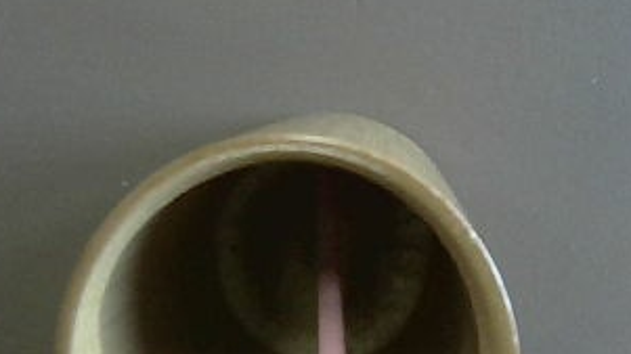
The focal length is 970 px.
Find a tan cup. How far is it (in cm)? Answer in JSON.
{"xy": [216, 336], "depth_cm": 27.2}
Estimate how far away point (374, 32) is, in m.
0.300
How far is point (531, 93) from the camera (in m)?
0.299
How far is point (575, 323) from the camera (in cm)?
29.7
